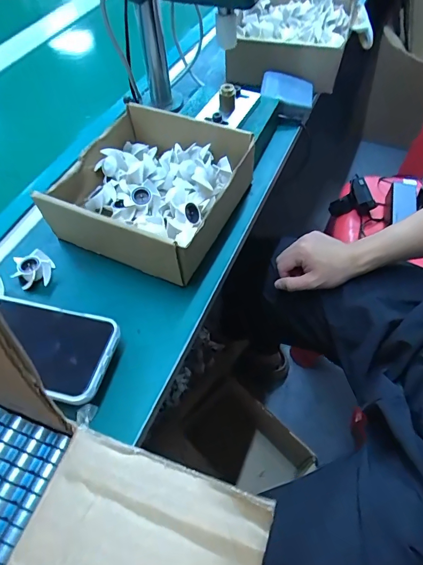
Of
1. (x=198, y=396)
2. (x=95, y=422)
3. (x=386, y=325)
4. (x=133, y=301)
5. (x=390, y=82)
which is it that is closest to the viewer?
(x=95, y=422)

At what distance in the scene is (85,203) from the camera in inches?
18.09

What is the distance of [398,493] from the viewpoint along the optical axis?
0.422m

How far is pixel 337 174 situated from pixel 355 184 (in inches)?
34.27

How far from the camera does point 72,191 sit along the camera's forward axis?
1.619 feet

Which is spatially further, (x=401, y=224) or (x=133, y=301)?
(x=401, y=224)

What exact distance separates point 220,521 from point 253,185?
0.397 metres

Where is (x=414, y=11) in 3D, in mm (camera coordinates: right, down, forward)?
(673, -896, 1231)

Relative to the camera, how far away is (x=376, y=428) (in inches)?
18.72

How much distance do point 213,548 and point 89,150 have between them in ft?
1.462

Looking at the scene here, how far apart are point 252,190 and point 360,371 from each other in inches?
11.42

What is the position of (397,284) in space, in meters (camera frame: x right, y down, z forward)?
(0.268, 0.003, 0.535)

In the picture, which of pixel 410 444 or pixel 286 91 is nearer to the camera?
pixel 410 444

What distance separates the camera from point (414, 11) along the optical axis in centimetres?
123.1

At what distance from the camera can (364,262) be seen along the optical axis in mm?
533

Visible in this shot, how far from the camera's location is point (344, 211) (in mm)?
819

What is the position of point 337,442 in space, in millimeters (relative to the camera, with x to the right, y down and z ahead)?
(332, 420, 976)

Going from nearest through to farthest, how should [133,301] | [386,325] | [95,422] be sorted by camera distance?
[95,422] → [133,301] → [386,325]

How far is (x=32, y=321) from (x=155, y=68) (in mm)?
366

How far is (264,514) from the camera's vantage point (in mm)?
182

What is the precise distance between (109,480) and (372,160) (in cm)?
172.0

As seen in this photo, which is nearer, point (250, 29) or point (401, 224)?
point (401, 224)

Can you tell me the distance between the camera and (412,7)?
1.233 meters
